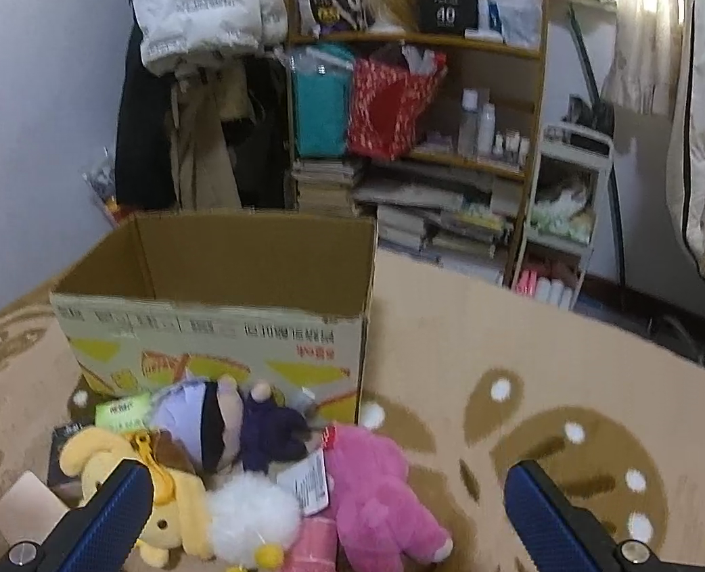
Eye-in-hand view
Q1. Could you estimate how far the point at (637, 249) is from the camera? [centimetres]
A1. 114.1

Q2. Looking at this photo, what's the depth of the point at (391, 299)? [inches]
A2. 18.8

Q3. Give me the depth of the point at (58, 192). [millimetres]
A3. 1078

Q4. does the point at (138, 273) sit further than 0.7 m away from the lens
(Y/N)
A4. N

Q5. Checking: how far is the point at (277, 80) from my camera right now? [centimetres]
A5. 125.5

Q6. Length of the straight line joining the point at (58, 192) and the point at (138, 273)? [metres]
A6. 1.037

